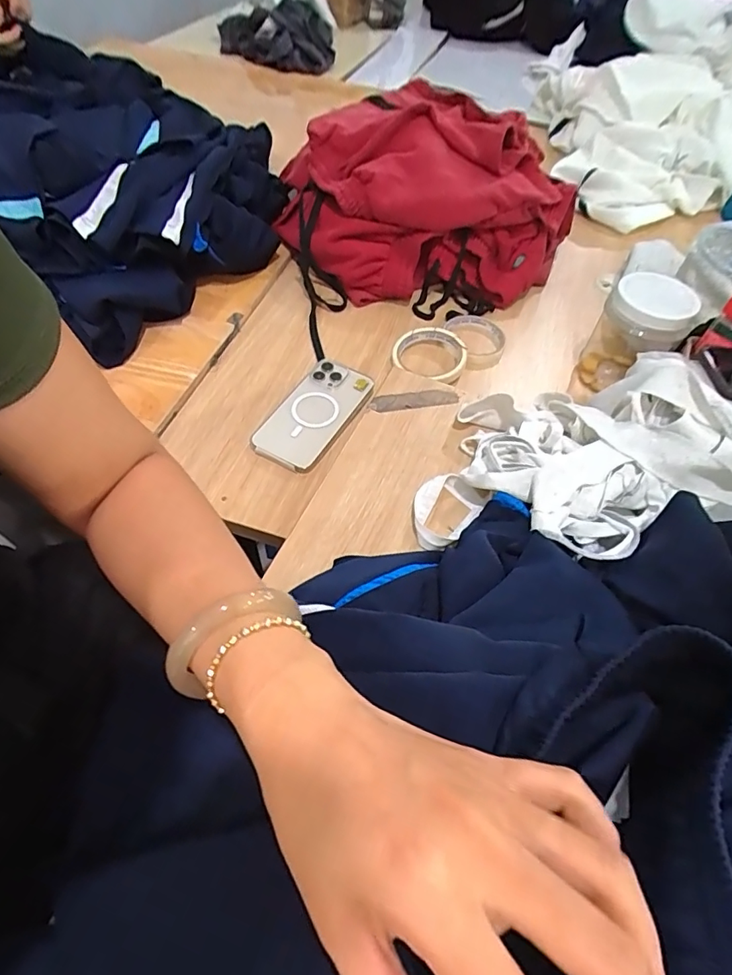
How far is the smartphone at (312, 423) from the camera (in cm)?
58.3
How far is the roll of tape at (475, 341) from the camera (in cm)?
69.2
